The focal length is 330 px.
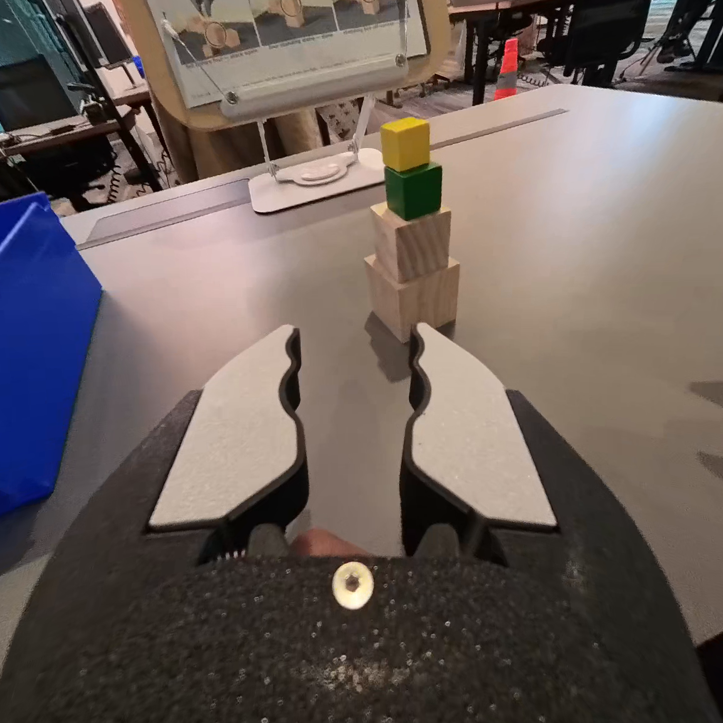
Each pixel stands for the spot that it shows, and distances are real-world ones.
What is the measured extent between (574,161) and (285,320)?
430mm

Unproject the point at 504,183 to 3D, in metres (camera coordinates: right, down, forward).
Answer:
(0.181, -0.225, 0.417)

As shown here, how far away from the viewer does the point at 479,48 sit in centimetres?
229.1

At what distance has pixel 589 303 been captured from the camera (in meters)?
0.256

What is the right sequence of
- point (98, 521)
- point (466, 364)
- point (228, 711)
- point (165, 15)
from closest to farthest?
point (228, 711) → point (98, 521) → point (466, 364) → point (165, 15)

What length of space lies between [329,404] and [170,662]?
0.609 feet

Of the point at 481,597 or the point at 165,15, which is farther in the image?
the point at 165,15

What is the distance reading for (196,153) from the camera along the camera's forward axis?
1.404 m

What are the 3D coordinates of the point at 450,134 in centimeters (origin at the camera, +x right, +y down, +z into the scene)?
(15.6, -39.7, 57.5)

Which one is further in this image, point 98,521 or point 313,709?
point 98,521

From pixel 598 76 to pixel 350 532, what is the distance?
12.267 ft

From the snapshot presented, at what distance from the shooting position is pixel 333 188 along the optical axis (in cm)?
47.5

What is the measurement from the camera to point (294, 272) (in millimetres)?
347

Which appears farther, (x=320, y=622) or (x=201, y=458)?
(x=201, y=458)

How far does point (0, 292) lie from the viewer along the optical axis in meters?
0.213

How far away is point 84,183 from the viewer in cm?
216.9

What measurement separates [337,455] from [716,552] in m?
0.176

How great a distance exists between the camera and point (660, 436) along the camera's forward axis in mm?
182

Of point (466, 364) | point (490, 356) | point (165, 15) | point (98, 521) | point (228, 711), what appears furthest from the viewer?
point (165, 15)

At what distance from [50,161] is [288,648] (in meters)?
2.918

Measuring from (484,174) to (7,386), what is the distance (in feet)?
1.710

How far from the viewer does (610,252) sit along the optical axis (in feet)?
0.965

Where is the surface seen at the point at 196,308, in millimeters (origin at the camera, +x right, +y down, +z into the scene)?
(-164, -53, 329)
